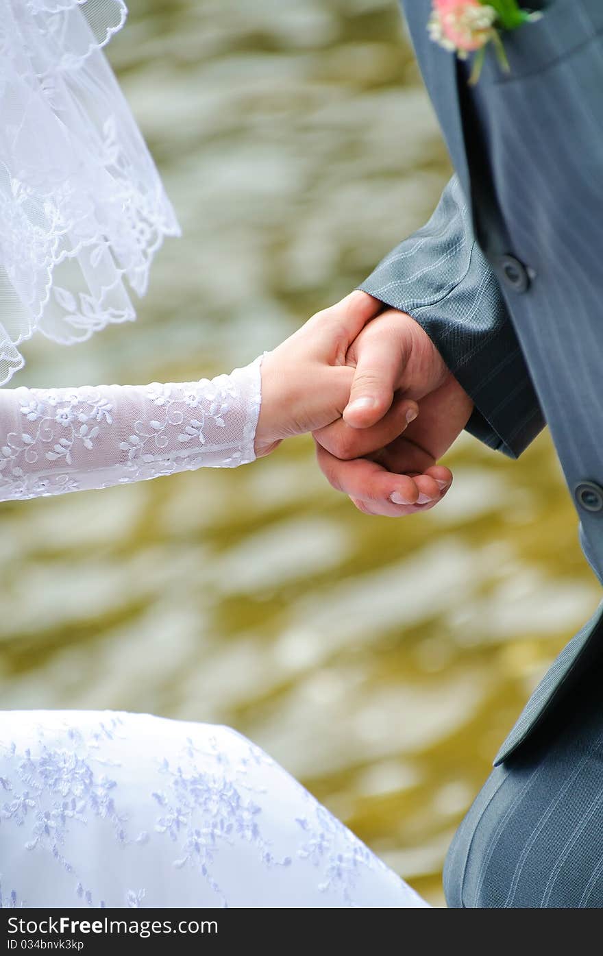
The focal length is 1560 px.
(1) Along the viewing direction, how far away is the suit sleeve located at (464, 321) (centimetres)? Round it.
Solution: 92 cm
